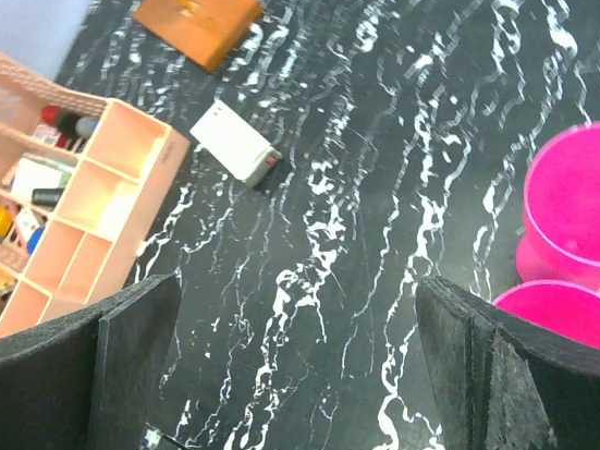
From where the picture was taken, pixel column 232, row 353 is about 46.7 centimeters away.
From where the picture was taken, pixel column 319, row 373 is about 42.3 centimeters away.
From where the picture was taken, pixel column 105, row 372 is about 9.9 centimeters away.
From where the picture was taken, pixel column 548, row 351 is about 7.7 centimeters away.
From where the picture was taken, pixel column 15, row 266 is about 54.5 centimeters away.
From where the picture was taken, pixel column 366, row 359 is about 40.9 centimeters away.
